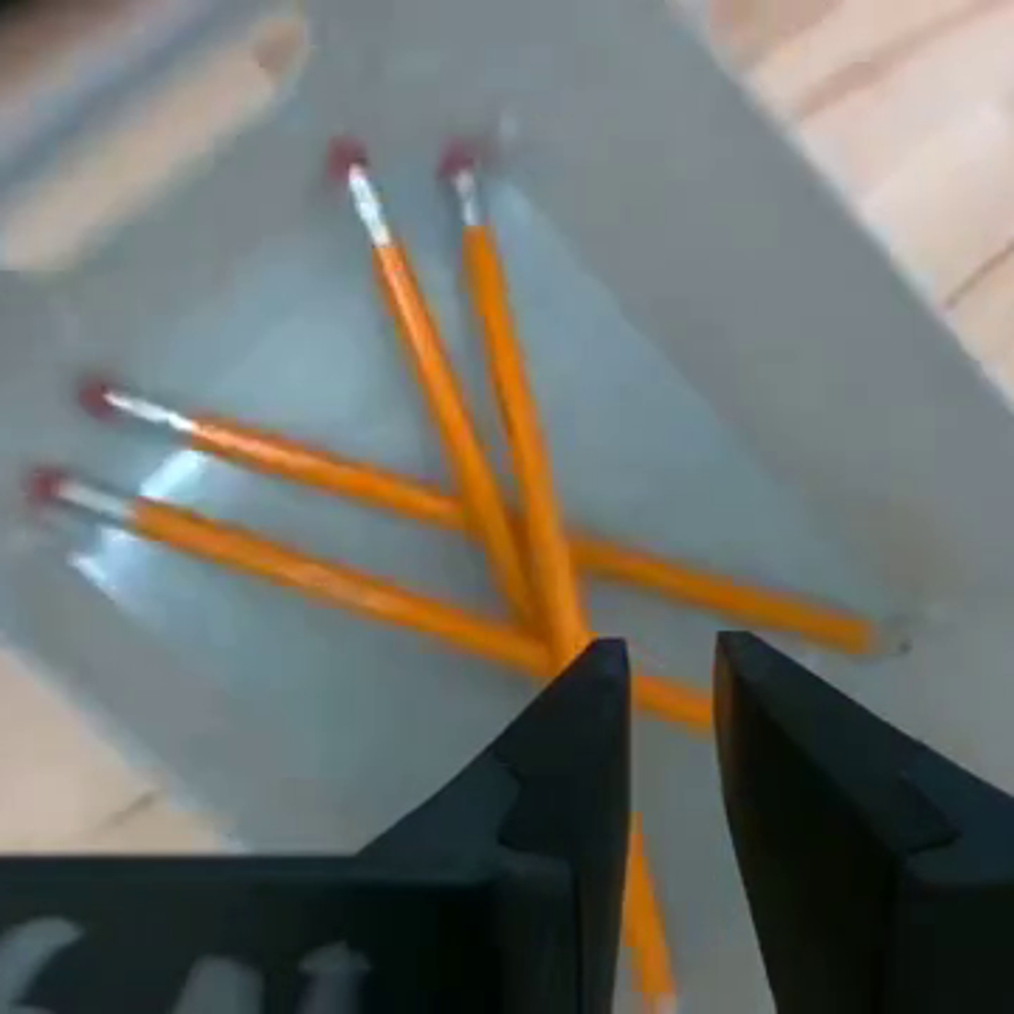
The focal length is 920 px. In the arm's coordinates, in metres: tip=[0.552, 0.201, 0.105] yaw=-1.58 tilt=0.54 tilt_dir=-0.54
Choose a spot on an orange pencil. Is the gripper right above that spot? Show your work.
Orange pencil: pixel (477, 488)
Going straight down, the gripper lands at: (507, 649)
Offset right in the image ~ -0.008 m
Offset up in the image ~ 0.034 m
Image right, in the arm's axes = (cos(yaw), sin(yaw)) = (cos(-1.58), sin(-1.58)) = (-0.009, -1.000)
Image up, in the arm's axes = (-sin(yaw), cos(yaw)) = (1.000, -0.009)
Move = offset right * image right + offset up * image up = -0.008 * (-0.009, -1.000) + 0.034 * (1.000, -0.009) = (0.034, 0.008) m
Goal = tip + move = (0.552, 0.201) + (0.034, 0.008) = (0.586, 0.209) m
Length of the move = sqrt(0.034**2 + 0.008**2) = 0.035 m
Lined up (within 0.02 m)? 0.035 >= 0.02, so no
